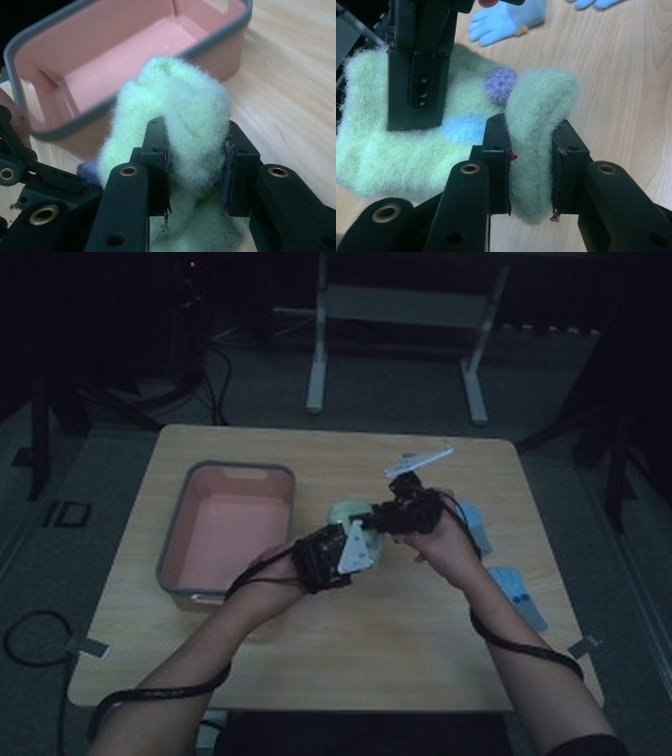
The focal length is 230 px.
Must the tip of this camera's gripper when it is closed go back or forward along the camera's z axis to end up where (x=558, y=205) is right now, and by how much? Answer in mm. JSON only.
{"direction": "back", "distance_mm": 35}

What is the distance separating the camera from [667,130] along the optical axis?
0.198m

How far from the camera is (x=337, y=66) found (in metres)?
1.376

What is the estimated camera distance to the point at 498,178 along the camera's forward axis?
7.3cm

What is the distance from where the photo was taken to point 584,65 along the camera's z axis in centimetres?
26.0

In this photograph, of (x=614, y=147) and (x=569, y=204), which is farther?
(x=614, y=147)

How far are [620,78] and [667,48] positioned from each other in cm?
5.3

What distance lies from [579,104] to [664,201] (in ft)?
0.375

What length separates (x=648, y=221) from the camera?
1.96 inches

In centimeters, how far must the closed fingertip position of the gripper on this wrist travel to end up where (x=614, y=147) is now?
13.4

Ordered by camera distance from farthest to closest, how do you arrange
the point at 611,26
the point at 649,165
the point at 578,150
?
the point at 611,26 > the point at 649,165 > the point at 578,150

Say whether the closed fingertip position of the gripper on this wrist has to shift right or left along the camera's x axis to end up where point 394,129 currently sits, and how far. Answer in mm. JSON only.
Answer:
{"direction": "left", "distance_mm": 62}

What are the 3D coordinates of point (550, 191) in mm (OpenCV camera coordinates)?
(18, 25, 85)

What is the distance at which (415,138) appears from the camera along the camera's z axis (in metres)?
0.099

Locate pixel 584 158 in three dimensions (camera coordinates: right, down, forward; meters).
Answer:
(0.026, 0.010, 0.073)

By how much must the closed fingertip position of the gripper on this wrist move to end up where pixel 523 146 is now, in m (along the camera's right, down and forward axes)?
(-0.002, 0.000, -0.028)

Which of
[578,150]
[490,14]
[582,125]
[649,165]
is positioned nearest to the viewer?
[578,150]

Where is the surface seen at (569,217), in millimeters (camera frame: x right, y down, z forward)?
(58, 81, 200)

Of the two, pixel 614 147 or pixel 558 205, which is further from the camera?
pixel 614 147

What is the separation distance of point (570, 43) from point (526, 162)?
0.239 meters

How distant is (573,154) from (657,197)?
15.5cm

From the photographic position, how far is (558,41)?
0.292 m

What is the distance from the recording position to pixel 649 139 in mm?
200

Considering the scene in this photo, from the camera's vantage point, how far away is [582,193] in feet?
0.247

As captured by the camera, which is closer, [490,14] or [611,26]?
[611,26]

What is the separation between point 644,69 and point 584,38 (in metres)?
0.082

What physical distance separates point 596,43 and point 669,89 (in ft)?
0.312
